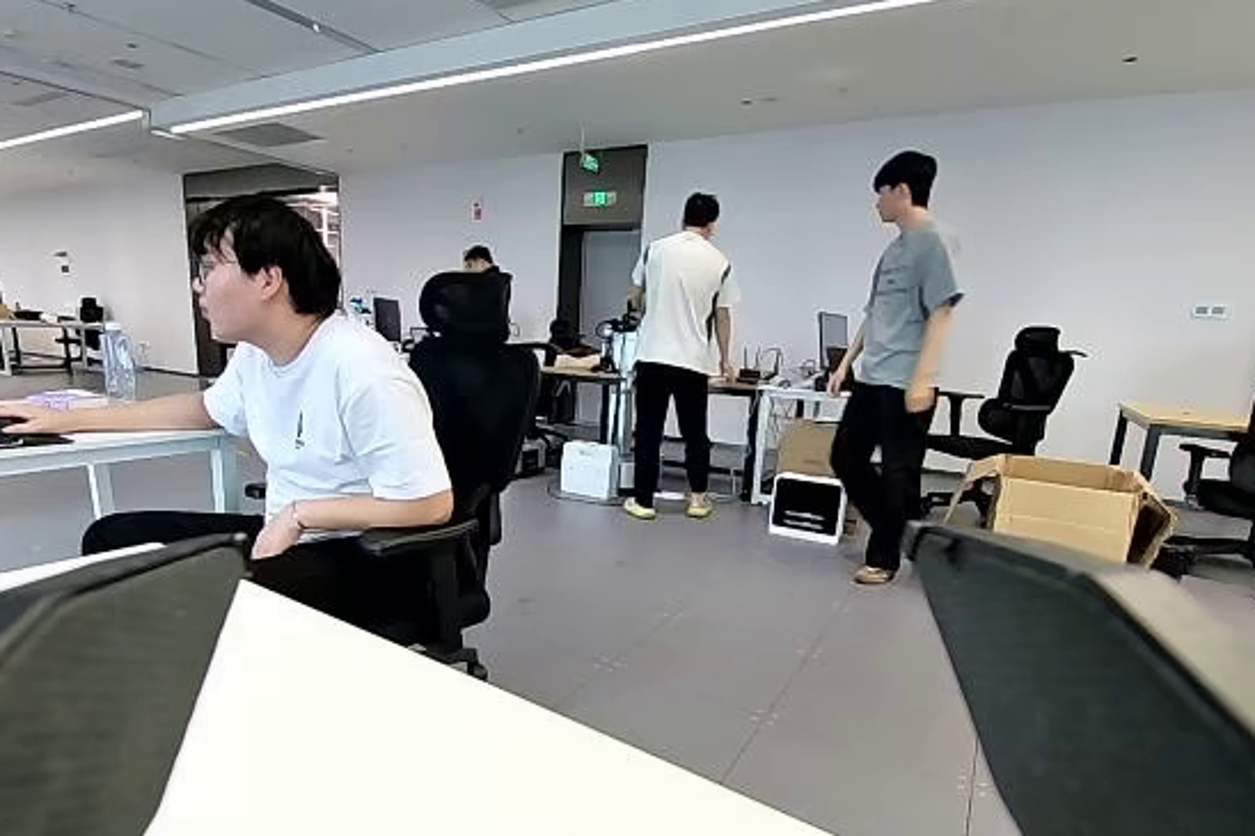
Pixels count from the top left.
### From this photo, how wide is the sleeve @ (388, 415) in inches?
4.9in

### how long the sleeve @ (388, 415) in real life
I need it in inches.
7.8in

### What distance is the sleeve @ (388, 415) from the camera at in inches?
43.4in

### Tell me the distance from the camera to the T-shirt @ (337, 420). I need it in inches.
44.0in

